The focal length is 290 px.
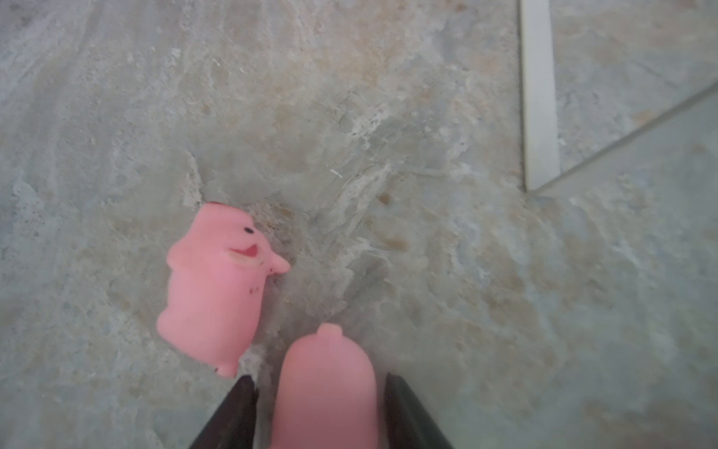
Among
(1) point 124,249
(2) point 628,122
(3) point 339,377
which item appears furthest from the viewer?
(2) point 628,122

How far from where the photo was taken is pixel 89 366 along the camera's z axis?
98mm

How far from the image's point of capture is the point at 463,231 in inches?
4.64

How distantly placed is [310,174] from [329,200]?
13 mm

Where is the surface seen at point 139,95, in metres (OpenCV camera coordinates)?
(-0.103, -0.057, 0.127)

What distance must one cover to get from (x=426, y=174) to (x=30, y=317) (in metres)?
0.17

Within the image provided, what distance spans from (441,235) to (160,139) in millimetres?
126

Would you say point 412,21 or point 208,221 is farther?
point 412,21

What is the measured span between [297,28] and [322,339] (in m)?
0.13

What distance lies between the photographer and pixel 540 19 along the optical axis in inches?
5.55

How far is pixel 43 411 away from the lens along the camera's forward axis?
94mm

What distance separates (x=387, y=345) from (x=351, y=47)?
0.12 meters

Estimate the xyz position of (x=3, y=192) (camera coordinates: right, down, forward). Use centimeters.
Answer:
(-15.9, -1.3, 11.3)

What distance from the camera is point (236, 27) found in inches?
5.43

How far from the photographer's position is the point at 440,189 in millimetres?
122

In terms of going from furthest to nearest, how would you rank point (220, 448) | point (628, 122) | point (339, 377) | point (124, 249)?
point (628, 122), point (124, 249), point (339, 377), point (220, 448)

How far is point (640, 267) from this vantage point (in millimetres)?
117

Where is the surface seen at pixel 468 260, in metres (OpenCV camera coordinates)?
(0.040, 0.012, 0.115)

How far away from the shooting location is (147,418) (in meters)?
0.10

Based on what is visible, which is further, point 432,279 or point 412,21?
point 412,21

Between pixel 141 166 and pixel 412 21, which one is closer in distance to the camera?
pixel 141 166

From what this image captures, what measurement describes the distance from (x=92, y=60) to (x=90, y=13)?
0.03 m

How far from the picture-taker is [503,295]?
11.2 cm
